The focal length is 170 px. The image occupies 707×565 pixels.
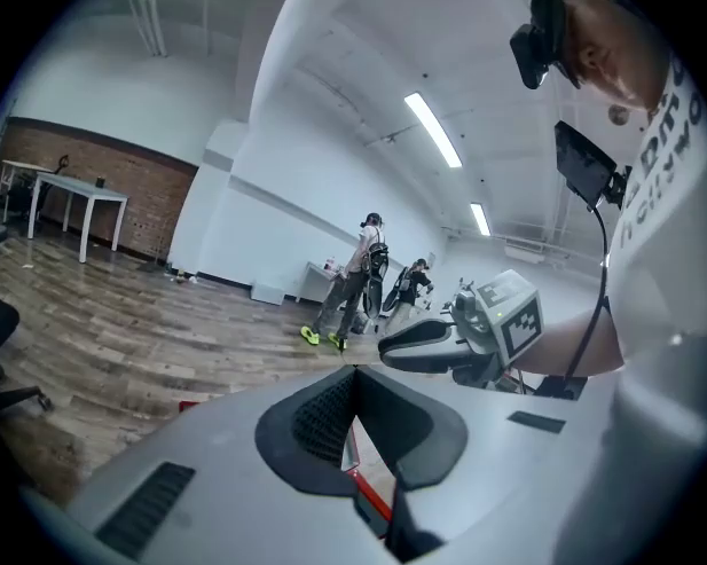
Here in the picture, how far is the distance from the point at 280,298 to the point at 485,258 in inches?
203.78

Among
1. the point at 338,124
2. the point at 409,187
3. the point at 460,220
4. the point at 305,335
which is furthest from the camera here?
the point at 460,220

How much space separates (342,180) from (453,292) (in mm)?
4191

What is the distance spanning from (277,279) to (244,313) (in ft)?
3.24

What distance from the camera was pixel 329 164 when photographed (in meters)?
2.48

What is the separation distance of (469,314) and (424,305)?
3261mm

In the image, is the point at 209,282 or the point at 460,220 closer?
the point at 209,282

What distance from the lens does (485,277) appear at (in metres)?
4.08

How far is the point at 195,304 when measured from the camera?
1.41m

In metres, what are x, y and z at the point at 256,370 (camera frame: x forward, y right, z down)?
(1.092, -0.711, 0.649)

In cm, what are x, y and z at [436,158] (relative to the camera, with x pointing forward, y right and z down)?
(254.3, 148.2, -221.7)

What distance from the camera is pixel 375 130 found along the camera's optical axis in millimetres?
2322

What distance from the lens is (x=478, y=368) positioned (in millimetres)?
164

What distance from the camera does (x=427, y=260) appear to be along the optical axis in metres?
4.65

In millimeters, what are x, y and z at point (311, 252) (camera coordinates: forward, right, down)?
(2870, -720, -507)

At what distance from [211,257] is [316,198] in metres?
1.81

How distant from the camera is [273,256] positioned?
8.333 ft

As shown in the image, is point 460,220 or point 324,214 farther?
point 460,220

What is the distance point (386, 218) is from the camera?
11.276 ft

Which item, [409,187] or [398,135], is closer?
[398,135]

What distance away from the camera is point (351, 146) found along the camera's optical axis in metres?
2.54

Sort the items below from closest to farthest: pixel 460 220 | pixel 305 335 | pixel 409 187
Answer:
pixel 305 335 → pixel 409 187 → pixel 460 220

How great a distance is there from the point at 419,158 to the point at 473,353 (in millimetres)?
3641
